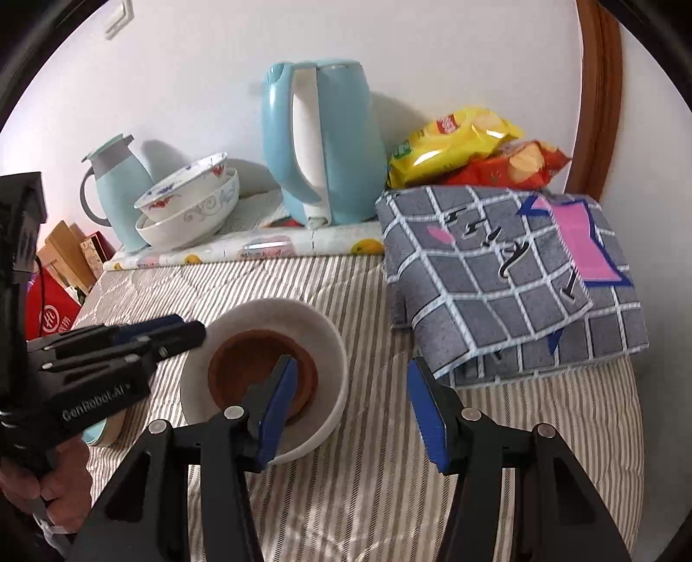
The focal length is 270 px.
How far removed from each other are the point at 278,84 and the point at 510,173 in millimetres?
242

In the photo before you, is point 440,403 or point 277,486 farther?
point 277,486

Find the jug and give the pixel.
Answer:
(117, 190)

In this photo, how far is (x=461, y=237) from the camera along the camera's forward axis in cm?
21.7

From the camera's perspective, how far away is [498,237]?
0.21 m

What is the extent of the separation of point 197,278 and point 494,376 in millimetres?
367

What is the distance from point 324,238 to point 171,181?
1.189 ft

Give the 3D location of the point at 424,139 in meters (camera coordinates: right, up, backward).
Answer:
(0.094, 0.202, -0.295)

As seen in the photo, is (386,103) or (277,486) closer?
(277,486)

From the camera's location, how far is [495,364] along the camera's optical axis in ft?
0.60

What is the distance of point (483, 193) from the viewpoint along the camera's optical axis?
0.21 m

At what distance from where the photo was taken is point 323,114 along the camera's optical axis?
225mm

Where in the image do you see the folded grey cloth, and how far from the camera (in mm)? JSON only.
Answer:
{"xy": [510, 276], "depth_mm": 200}

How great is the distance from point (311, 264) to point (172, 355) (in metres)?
0.20

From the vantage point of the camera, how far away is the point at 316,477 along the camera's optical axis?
0.526 ft

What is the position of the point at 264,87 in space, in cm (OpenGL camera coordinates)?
(-7.9, 18.6, -17.6)

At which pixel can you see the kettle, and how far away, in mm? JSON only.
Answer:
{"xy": [321, 142], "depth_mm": 243}

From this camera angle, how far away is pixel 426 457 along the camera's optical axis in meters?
0.16

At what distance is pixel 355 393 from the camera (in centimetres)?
20.0

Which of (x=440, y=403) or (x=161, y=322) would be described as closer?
(x=440, y=403)
